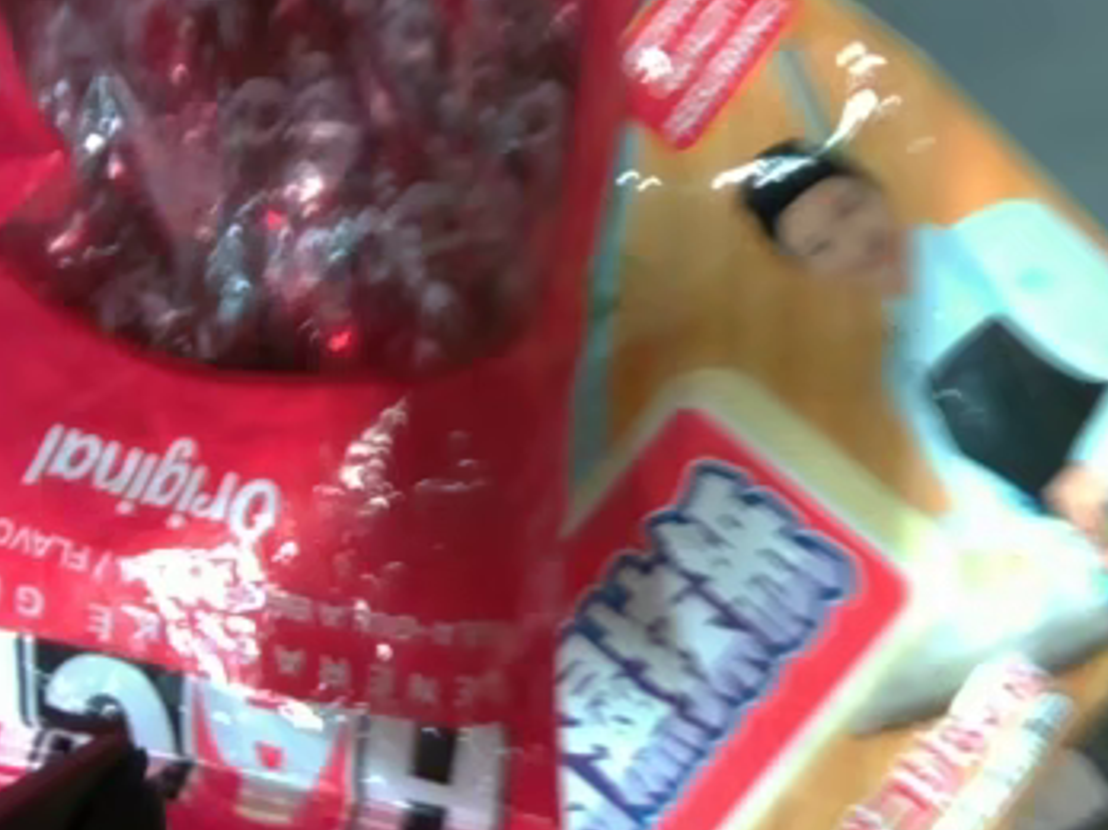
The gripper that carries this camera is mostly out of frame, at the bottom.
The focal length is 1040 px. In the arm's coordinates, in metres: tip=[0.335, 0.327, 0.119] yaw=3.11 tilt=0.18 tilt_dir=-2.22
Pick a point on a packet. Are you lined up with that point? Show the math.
Packet: at (921, 438)
Spot straight below the gripper: (634, 545)
Gap right in the picture ≈ 0.042 m
Gap up in the picture ≈ 0.013 m
Picture right, in the arm's axes = (cos(yaw), sin(yaw)) = (cos(3.11), sin(3.11)) = (-1.000, 0.032)
Picture up, in the arm's axes = (-sin(yaw), cos(yaw)) = (-0.032, -1.000)
Move = gap right * picture right + gap up * picture up = 0.042 * (-1.000, 0.032) + 0.013 * (-0.032, -1.000) = (-0.042, -0.012) m
New position = tip + move = (0.335, 0.327) + (-0.042, -0.012) = (0.293, 0.315) m
Length of the move = sqrt((-0.042)^2 + (-0.012)^2) = 0.044 m
Lined up (within 0.02 m)? 0.044 >= 0.02, so no
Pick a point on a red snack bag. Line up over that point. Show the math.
Red snack bag: at (170, 496)
Spot straight below the gripper: (634, 545)
Gap right in the picture ≈ -0.055 m
Gap up in the picture ≈ 0.016 m
Picture right, in the arm's axes = (cos(yaw), sin(yaw)) = (cos(3.11), sin(3.11)) = (-1.000, 0.032)
Picture up, in the arm's axes = (-sin(yaw), cos(yaw)) = (-0.032, -1.000)
Move = gap right * picture right + gap up * picture up = -0.055 * (-1.000, 0.032) + 0.016 * (-0.032, -1.000) = (0.054, -0.018) m
New position = tip + move = (0.335, 0.327) + (0.054, -0.018) = (0.389, 0.309) m
Length of the move = sqrt(0.054^2 + (-0.018)^2) = 0.057 m
Lined up before the move (within 0.02 m)? 0.057 >= 0.02, so no
